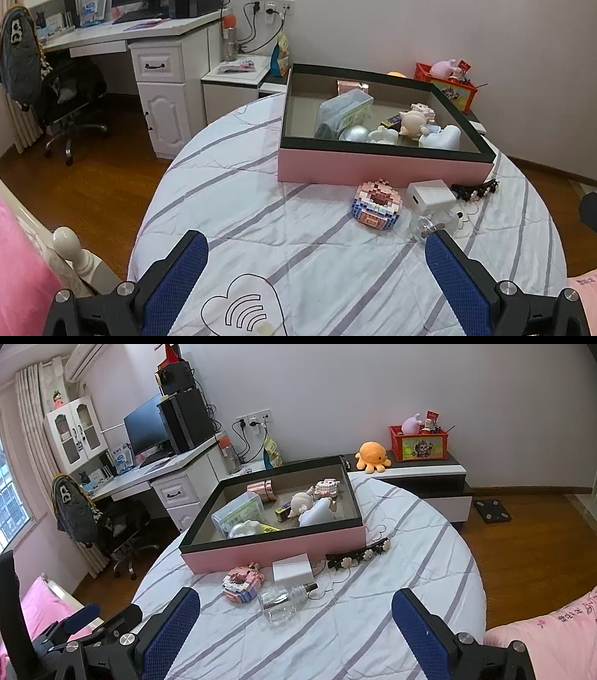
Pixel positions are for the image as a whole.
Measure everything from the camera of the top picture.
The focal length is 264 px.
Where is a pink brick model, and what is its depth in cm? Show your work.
Location: (378, 205)
Endpoints: (354, 195), (399, 212)
Apparent size = √((399 − 354)² + (212 − 195)²) = 48 px
Physical size ≈ 4.9 cm
Depth = focal length × physical size / apparent size = 264 × 4.9 / 48 = 27.0 cm
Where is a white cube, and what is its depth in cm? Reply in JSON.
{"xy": [430, 196], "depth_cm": 27.5}
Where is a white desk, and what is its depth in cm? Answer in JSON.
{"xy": [150, 34], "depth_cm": 87.8}
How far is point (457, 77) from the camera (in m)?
1.297
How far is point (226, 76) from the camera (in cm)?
119.9
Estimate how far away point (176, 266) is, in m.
0.078
